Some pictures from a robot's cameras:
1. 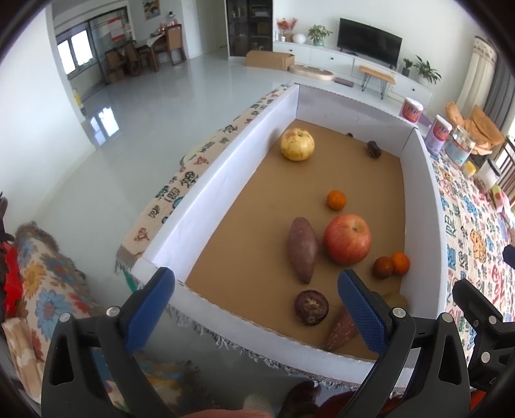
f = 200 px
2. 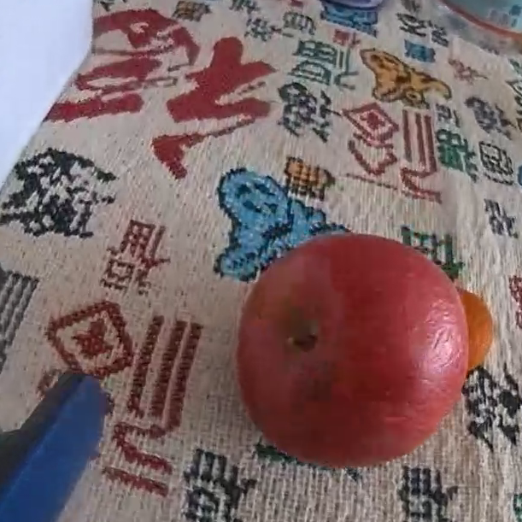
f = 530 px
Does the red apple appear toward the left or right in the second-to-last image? Right.
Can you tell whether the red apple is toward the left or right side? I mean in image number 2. Right.
